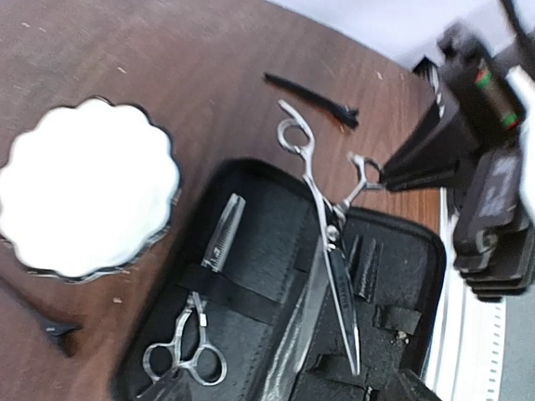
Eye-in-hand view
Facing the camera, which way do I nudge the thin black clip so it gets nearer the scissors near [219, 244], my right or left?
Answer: Right
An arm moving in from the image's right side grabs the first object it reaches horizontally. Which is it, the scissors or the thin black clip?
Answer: The thin black clip
